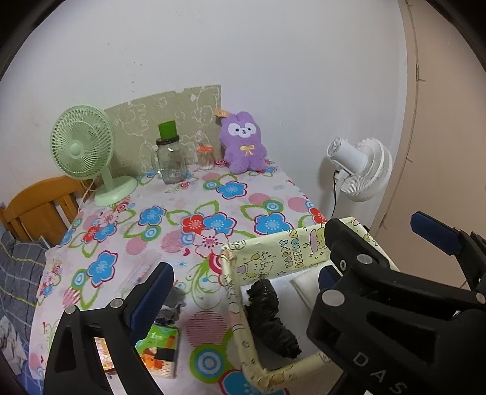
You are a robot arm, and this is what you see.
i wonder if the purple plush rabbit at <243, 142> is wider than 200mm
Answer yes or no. No
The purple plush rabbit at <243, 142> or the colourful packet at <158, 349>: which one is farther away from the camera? The purple plush rabbit
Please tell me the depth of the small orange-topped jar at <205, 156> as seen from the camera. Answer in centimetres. ~57.9cm
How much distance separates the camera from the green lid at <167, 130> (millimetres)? ~455mm
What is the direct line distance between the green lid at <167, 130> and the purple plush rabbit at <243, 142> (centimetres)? ~22.8cm
